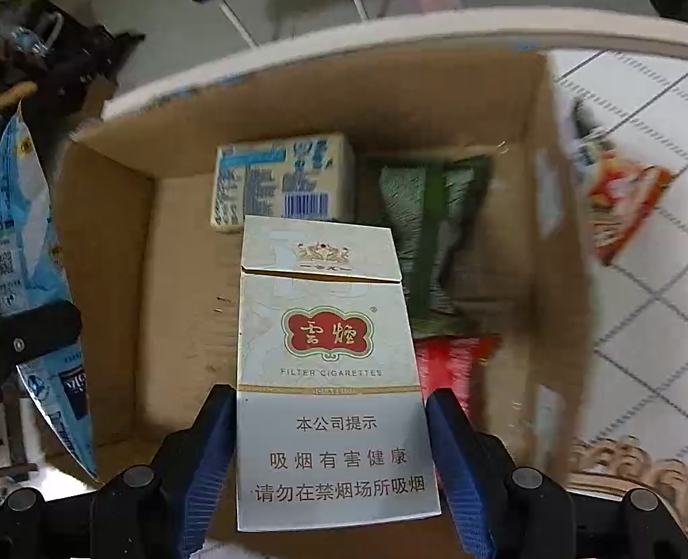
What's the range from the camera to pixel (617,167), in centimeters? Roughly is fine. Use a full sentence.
The distance from the camera to pixel (617,167) is 23 centimeters.
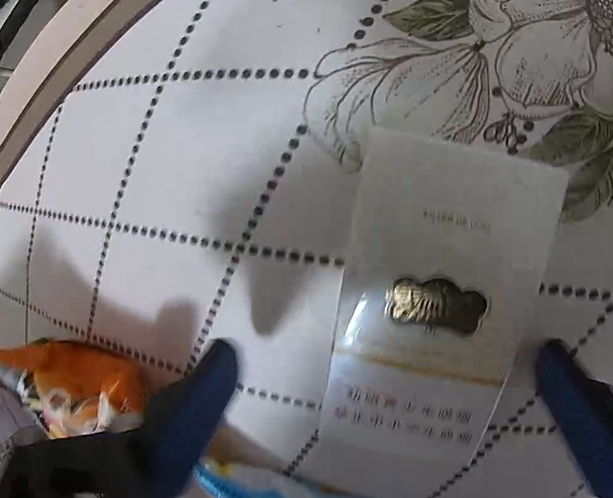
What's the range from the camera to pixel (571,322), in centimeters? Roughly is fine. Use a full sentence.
The distance from the camera to pixel (571,322) is 10 centimeters.
